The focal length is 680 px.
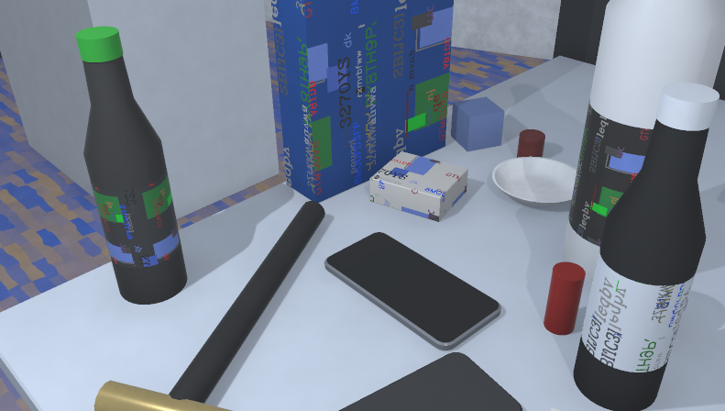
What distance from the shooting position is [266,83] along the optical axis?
6.714 feet

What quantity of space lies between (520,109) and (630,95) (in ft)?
1.36

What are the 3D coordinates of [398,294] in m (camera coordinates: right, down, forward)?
(0.031, 0.076, 0.587)

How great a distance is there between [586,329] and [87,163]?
0.39m

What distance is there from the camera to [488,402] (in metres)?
0.48

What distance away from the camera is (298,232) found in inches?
25.19

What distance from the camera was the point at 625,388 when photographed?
0.47 meters

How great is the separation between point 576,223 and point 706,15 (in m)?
0.20

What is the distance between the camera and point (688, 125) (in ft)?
1.25

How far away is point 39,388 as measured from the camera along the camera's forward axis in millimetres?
511

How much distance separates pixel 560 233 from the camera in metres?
0.68

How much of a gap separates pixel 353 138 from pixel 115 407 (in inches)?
14.50

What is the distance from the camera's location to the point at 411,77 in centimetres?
74.6

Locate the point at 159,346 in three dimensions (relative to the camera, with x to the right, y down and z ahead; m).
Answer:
(-0.163, 0.113, 0.548)

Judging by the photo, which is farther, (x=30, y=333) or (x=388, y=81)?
(x=388, y=81)

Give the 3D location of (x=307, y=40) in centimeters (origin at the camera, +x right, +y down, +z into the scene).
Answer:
(-5.1, -15.3, 63.3)

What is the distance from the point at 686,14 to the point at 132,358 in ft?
1.59

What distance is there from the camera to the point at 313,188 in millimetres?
720

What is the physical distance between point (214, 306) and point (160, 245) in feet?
0.23
